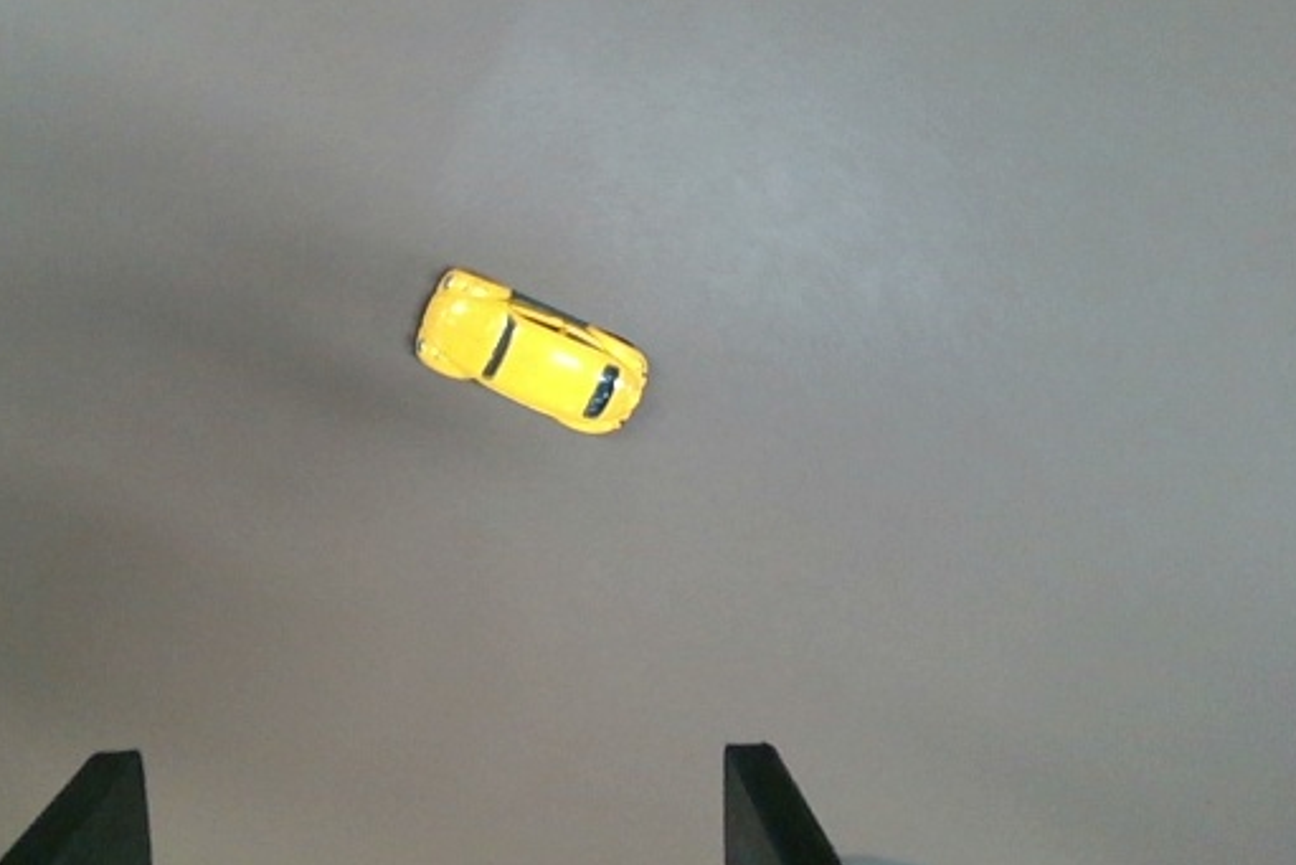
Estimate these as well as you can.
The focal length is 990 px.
The small yellow car length? I need it in mm.
Answer: 103
Looking at this photo, what's the depth of the small yellow car? I need it in mm.
Answer: 422
Planning a pinch grasp on the small yellow car: how wide is it? I need it in mm.
Answer: 44
